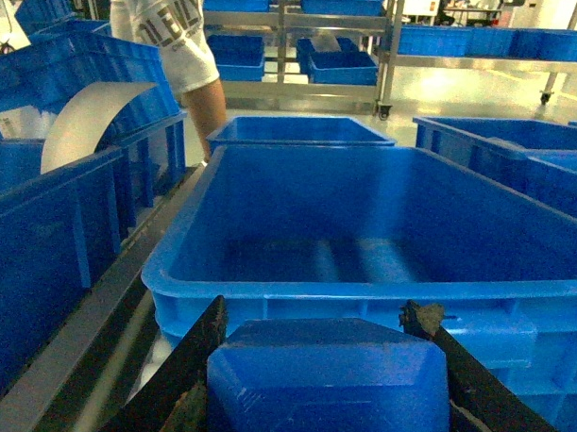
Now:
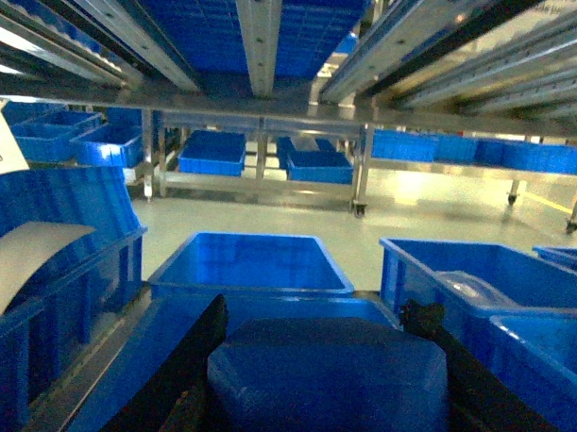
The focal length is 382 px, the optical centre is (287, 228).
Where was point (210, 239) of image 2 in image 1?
[247, 122]
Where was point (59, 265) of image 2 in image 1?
[125, 127]
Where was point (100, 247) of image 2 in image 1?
[153, 120]
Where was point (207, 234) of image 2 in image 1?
[244, 118]
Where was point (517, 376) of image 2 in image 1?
[551, 200]
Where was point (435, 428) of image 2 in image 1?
on the gripper
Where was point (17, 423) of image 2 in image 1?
[114, 252]
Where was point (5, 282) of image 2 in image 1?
[89, 128]
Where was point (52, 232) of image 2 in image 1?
[119, 88]
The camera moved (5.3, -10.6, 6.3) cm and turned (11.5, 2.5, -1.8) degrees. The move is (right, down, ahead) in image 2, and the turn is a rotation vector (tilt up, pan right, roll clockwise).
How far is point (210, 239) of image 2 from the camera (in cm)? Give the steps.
In image 1: (247, 122)
Lens distortion: small
Without the rotation = (247, 122) rotated by (-11.5, -2.5, 1.8) degrees = (234, 199)
Disparity in y = 199 − 239 = -40 px
Pixels from centre = 199 − 228 = -29 px
Depth = (focal length × move down − pixels from centre × move ahead) / disparity = (382 × (-10.6) − (-29) × 6.3) / (-40) = (-4049.2 − (-182.7)) / (-40) = -3866.5 / (-40) = 96.7 cm
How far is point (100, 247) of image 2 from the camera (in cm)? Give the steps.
In image 1: (153, 120)
Lens distortion: small
Without the rotation = (153, 120) rotated by (-11.5, -2.5, 1.8) degrees = (141, 194)
Disparity in y = 194 − 247 = -53 px
Pixels from centre = 194 − 228 = -34 px
Depth = (focal length × move down − pixels from centre × move ahead) / disparity = (382 × (-10.6) − (-34) × 6.3) / (-53) = (-4049.2 − (-214.2)) / (-53) = -3835 / (-53) = 72.4 cm
